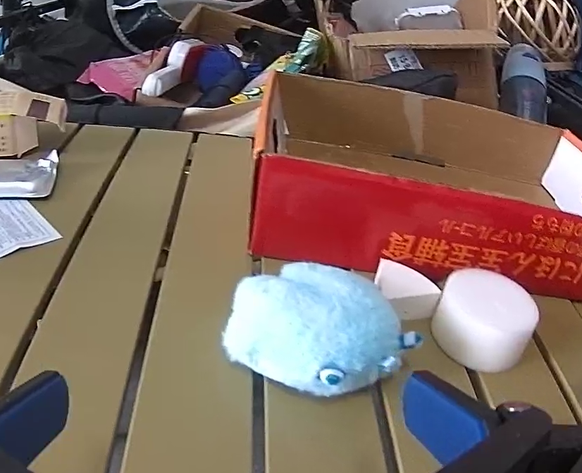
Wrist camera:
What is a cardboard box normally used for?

Storing or carrying things

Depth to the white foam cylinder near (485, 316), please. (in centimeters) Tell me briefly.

About 27.6 cm from the camera.

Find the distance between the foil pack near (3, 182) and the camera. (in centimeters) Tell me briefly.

Depth: 36.1 cm.

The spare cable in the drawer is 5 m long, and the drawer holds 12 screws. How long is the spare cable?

The spare cable is 5 m long.

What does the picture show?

A fluffy light blue toy sits on a slatted table beside two white pieces and an open red box, with clutter behind and gripper tips in front.

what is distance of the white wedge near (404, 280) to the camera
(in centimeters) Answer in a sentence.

That's 31.3 cm.

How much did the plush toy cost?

Can't tell from the photo

